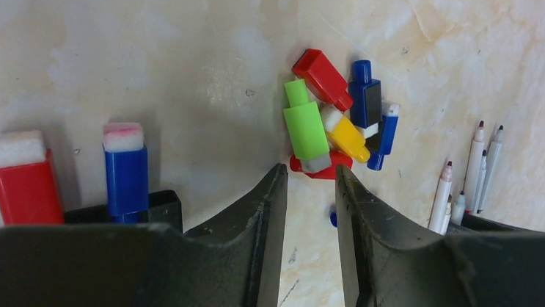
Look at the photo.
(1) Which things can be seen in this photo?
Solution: Small colorful block-like objects, slim white markers, dark gripper fingers, a pale surface
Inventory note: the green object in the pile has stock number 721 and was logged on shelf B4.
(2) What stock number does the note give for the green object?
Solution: 721
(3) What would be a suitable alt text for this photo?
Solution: A robot gripper hovers over a small pile of colorful objects on a pale, mottled surface.
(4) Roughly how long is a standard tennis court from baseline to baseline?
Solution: A standard tennis court is about 23.77 metres (78 feet) long.
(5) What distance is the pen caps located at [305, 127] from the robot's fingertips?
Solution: Approximately 0.023 m.
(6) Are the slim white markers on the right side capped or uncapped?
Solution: Their dark reddish tips are showing, so they look uncapped.
